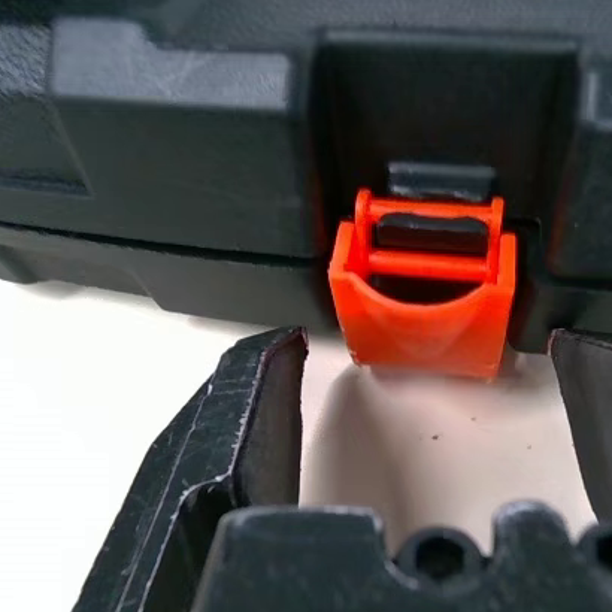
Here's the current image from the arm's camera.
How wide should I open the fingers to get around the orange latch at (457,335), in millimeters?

27 millimeters

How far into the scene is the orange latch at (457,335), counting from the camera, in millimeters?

96 millimeters

